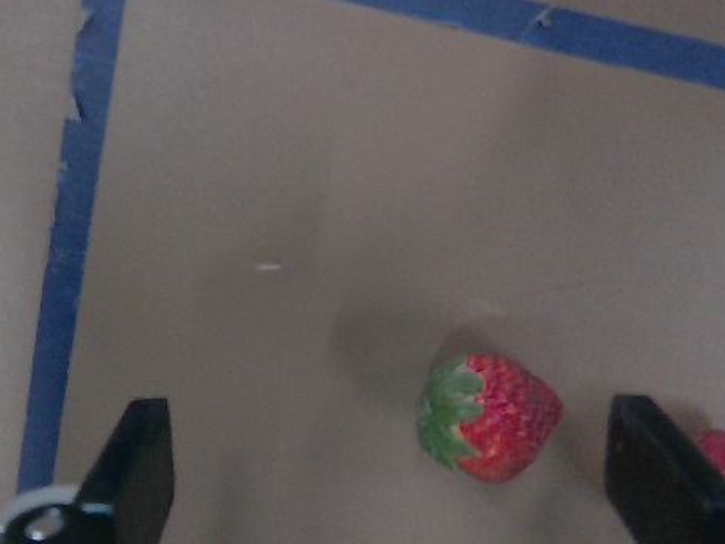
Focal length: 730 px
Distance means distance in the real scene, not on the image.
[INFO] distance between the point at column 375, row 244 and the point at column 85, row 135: 7.6 centimetres
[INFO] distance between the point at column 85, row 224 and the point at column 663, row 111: 14.4 centimetres
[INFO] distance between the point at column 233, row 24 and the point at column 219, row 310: 7.2 centimetres
